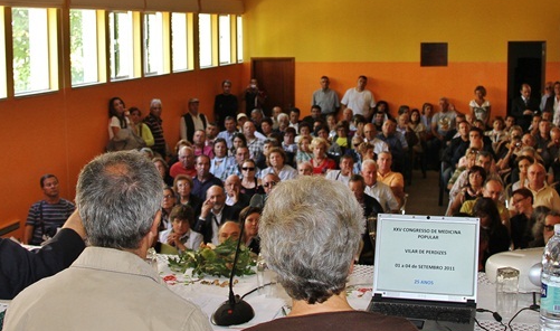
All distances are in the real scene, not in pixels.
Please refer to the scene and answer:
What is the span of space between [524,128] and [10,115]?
8.56 m

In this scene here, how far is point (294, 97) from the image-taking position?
16.2m

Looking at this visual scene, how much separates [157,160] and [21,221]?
5.58 ft

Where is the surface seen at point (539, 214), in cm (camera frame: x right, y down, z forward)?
(168, 31, 578)

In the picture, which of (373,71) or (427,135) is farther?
(373,71)

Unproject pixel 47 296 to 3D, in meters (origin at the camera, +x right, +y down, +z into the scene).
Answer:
(-0.47, 0.27, 1.82)

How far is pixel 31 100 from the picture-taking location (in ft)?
29.3

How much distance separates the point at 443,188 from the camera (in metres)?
9.96

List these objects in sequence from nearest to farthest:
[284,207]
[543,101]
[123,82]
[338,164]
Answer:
[284,207] < [338,164] < [123,82] < [543,101]

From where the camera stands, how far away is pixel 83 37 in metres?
10.4

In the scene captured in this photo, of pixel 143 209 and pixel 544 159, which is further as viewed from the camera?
pixel 544 159

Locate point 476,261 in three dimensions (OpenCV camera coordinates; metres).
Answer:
(0.58, 0.28, 2.62)

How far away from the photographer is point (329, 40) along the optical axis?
15.8 m

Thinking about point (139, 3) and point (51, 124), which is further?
point (139, 3)

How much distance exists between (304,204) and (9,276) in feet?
2.51

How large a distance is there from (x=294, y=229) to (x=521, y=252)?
1.37 meters

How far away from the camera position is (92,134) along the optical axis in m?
10.3

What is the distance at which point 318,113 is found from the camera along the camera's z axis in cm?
1354

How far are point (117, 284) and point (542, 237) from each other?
14.0 ft

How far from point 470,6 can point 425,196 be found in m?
5.50

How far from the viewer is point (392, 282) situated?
8.78ft

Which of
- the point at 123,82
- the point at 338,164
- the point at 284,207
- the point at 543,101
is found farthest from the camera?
the point at 543,101

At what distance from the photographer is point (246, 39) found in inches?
641
